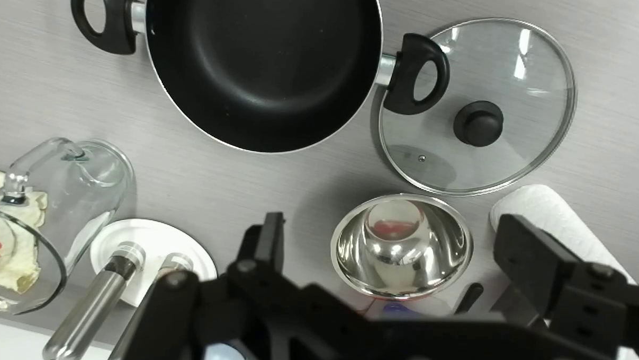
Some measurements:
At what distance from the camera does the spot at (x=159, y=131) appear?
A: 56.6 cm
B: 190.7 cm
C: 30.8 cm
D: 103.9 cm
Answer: A
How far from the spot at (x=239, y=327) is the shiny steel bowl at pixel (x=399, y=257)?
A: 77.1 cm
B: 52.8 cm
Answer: B
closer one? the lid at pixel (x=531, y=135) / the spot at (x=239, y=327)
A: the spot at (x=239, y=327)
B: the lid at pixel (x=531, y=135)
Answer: A
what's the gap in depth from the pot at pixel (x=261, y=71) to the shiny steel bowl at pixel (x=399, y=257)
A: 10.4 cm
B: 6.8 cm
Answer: A
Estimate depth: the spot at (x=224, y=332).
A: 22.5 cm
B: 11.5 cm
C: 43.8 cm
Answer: B
